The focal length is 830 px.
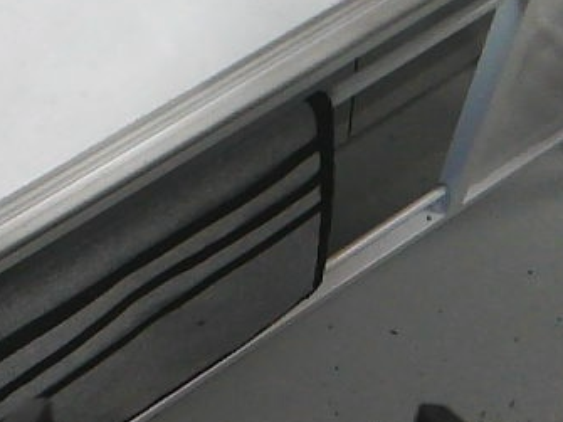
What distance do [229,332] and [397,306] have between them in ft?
1.817

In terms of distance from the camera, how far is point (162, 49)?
304 mm

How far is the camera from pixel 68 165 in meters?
0.305

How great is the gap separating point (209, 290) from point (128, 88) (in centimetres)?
24.4

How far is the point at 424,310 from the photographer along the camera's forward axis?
1132 mm

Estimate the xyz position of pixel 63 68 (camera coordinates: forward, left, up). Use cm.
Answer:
(28.7, 7.6, 5.0)

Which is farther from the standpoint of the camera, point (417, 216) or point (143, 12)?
point (417, 216)

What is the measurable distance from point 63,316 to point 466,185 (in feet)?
1.311

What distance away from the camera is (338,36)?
33.7 cm

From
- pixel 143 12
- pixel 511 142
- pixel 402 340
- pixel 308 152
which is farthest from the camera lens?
pixel 402 340

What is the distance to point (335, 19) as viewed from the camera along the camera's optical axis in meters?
0.335

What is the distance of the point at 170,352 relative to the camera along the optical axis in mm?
574

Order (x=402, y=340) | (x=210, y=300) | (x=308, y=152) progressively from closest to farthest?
(x=308, y=152) → (x=210, y=300) → (x=402, y=340)

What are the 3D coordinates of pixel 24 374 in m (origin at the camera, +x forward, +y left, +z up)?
(0.455, 0.143, -0.091)

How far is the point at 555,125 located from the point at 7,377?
519 millimetres

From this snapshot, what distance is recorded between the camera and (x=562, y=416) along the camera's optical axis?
1.068m

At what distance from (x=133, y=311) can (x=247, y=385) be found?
633 millimetres

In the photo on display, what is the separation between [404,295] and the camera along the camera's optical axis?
1.142 m

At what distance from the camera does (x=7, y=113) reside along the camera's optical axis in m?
0.284

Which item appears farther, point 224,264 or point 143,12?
point 224,264

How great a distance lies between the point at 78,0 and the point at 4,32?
27mm

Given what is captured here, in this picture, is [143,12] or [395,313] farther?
[395,313]

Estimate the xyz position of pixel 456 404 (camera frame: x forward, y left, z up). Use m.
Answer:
(1.077, -0.223, -0.248)
